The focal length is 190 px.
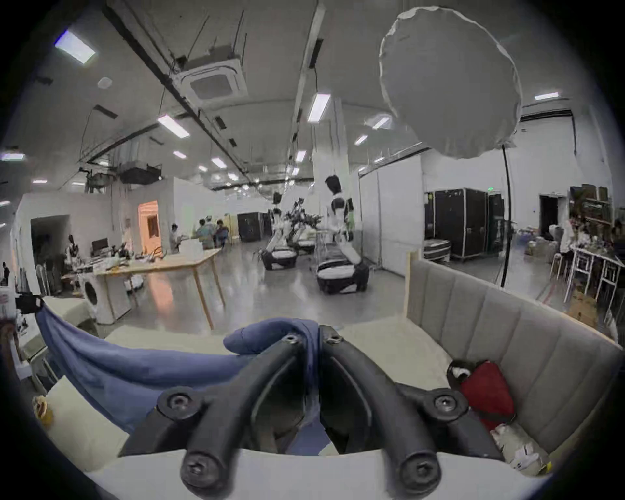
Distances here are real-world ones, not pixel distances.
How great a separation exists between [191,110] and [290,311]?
4.38 metres

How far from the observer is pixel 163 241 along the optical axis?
213.04 inches

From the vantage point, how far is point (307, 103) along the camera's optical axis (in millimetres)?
4907

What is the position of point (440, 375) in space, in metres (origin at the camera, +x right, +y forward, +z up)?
(0.482, 0.477, -0.471)

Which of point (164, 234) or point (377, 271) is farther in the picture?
point (164, 234)

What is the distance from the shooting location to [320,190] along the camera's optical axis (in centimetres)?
551.3

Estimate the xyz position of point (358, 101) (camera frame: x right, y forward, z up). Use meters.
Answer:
(1.566, 4.849, 5.071)

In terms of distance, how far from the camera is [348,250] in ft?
7.86

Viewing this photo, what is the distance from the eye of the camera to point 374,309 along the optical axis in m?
1.89

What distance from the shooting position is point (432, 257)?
3060 mm

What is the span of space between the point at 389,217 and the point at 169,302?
3.78m

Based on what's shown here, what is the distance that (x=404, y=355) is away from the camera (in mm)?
641

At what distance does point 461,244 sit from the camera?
2.84 m

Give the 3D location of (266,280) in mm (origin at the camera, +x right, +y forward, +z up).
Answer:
(-829, 3195, -530)

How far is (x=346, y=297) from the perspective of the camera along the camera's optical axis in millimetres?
2268

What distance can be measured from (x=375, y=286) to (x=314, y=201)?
384.0 centimetres

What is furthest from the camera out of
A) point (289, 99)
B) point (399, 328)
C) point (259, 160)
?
point (259, 160)

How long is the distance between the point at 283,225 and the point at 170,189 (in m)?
5.10

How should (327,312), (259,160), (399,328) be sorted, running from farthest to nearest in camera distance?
(259,160)
(327,312)
(399,328)

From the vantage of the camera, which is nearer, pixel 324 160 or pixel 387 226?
pixel 387 226

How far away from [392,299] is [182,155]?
9.13m

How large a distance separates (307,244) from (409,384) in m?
4.26

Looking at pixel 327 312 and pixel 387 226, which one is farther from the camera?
pixel 387 226
